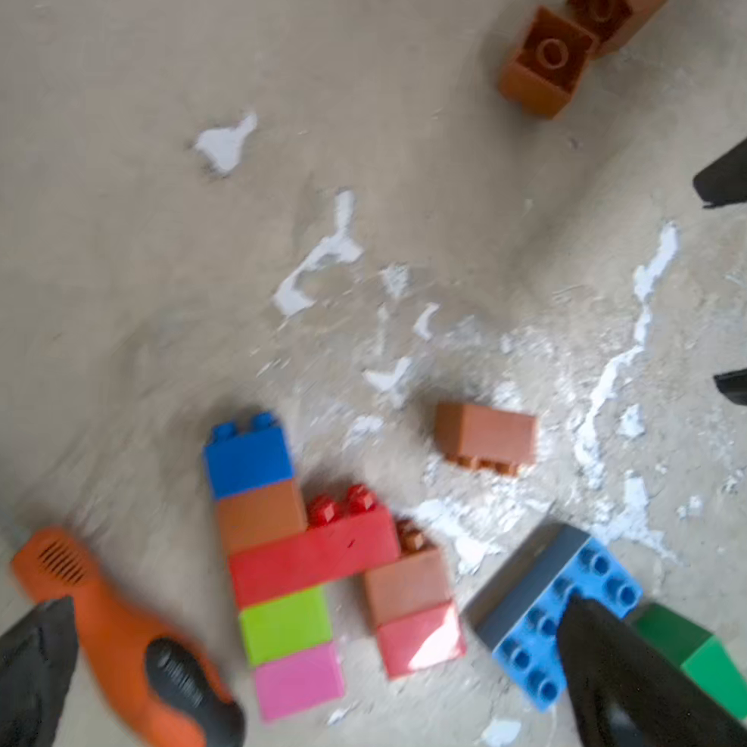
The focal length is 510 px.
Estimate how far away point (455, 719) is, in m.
0.221
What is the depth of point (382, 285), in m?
0.235
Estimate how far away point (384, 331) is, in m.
0.233
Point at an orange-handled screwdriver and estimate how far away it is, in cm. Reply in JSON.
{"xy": [159, 683], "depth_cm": 18.1}
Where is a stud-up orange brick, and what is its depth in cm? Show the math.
Position in the image: (482, 437)
Edges: (480, 468), (490, 408)
Span in pixels = √((490 − 480)² + (468 − 408)²) = 61 px
Physical span ≈ 2.3 cm
Depth = focal length × physical span ÷ span in pixels = 510 × 2.3 ÷ 61 = 19.2 cm
